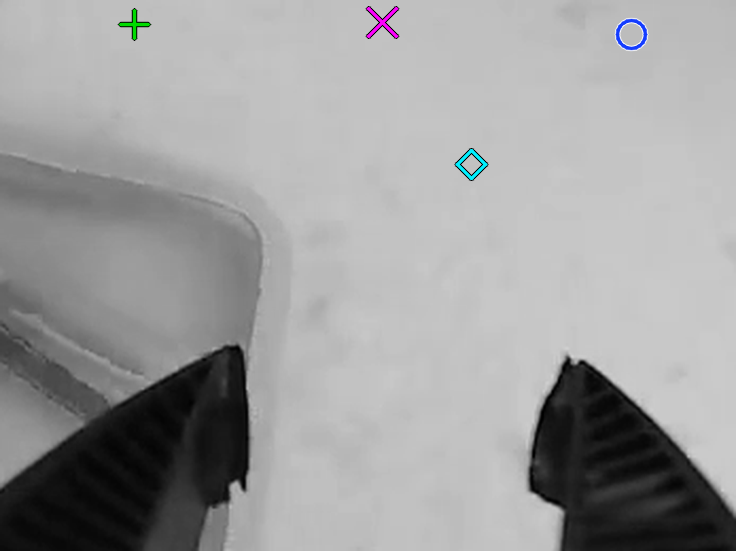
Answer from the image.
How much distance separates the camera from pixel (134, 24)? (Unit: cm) 27.8cm
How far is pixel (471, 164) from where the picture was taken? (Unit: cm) 30.0cm
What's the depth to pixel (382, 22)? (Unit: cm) 30.8cm
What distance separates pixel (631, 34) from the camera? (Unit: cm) 34.2cm
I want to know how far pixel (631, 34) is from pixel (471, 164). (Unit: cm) 8.9cm
